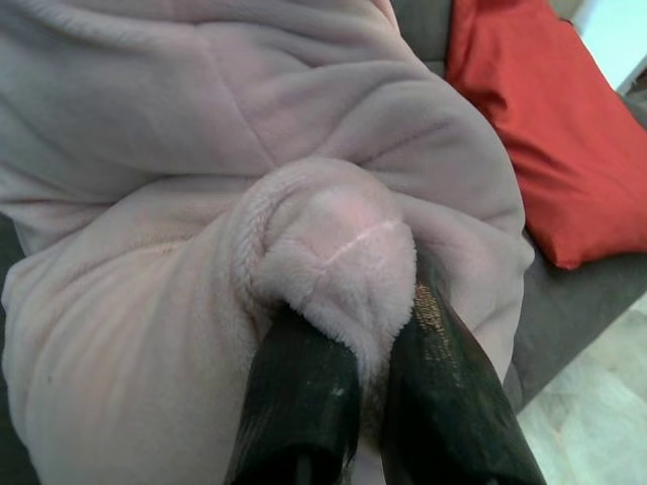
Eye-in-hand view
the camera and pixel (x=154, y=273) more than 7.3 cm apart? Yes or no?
yes
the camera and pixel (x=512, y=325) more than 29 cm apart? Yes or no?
no
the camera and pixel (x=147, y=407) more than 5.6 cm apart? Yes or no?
yes
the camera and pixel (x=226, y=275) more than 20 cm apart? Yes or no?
no
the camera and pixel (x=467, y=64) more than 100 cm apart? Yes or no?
no
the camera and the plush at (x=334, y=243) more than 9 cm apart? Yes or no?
no
